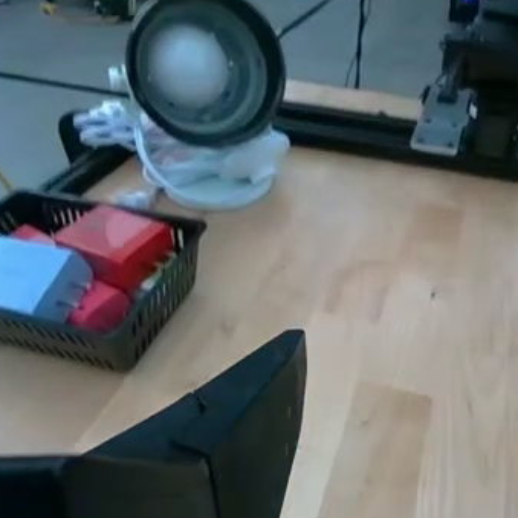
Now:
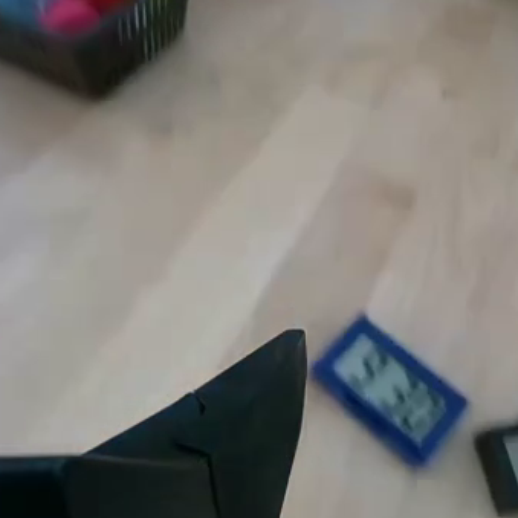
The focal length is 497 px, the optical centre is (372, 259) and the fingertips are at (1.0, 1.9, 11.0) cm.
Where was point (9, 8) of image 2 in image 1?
[50, 316]
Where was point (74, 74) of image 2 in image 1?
[109, 357]
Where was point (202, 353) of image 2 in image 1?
out of view
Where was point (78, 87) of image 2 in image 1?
[113, 367]
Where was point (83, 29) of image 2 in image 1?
[118, 321]
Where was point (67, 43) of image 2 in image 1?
[105, 335]
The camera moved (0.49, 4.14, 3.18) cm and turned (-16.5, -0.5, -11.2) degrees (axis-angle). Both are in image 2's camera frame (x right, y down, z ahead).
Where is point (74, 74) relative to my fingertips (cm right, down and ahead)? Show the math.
Match in image 1: (109, 357)
Lens distortion: small
Without the rotation = (109, 357) rotated by (16.5, 0.5, 11.2) degrees = (115, 161)
Disparity in y = 161 − 74 = 87 px
Pixels from centre = 161 − 259 = -98 px
Depth = (focal length × move down − pixels from centre × move ahead) / disparity = (497 × 4.14 − (-98) × 3.18) / 87 = (2057.58 − (-311.64)) / 87 = 2369.22 / 87 = 27.2 cm
Right of the camera ≈ -16.5 cm
Down from the camera ≈ -10.3 cm
From the fingertips = (right, down, depth) − fingertips = (-16.5, -10.3, 27.2) − (1.0, 1.9, 11.0) = (-17.5, -12.2, 16.2) cm
Would the fingertips close on that exact spot? no
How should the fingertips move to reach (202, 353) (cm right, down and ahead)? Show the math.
Match in image 1: out of view, so can't triangulate
Depth ≈ 21.5 cm
Right of the camera = (x − centre x) × depth / focal length = (202 − 372) × 21.5 / 497 = -7.4 cm
Down from the camera = (y − centre y) × depth / focal length = (353 − 259) × 21.5 / 497 = 4.1 cm
From the fingertips = (right, down, depth) − fingertips = (-7.4, 4.1, 21.5) − (1.0, 1.9, 11.0) = (-8.4, 2.2, 10.5) cm
Would the fingertips close on that exact spot? no
